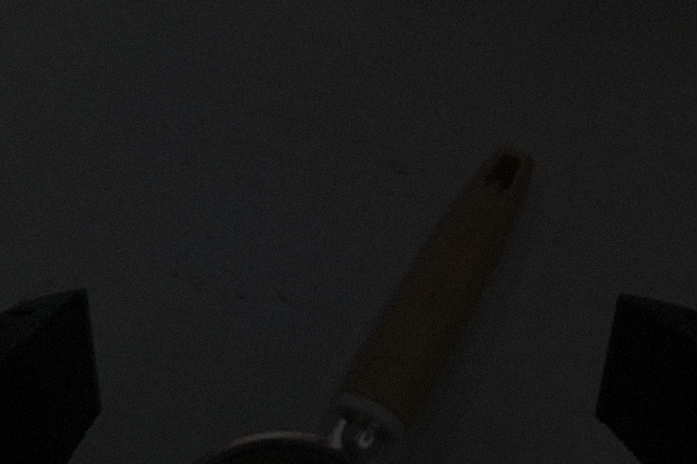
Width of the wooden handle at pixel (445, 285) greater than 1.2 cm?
yes
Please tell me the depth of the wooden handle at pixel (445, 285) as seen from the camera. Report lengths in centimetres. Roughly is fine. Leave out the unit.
17
